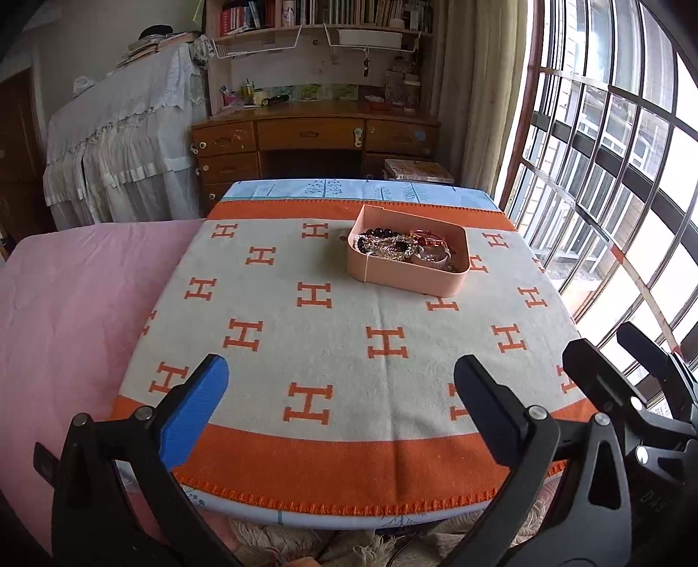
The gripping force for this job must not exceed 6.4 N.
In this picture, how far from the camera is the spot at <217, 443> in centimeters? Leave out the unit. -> 20.9
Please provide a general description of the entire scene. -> The view shows an indoor room in which a table is covered by a cloth with a repeated letter pattern, and a container of bracelets and beads rests on it. A wooden desk with drawers and shelves of books stands behind the table, while a barred window is on the right and a pink covered surface is on the left. The jaws of a gripper are visible in the foreground.
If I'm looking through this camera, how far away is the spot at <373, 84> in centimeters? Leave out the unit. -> 131.0
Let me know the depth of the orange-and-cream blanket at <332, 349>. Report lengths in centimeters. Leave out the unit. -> 30.0
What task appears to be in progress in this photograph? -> Possibly handling jewellery on a table
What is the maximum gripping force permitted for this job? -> 6.4 N
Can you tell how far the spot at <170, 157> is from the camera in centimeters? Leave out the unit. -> 105.3
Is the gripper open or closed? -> The gripper is open, with its two jaws set well apart.
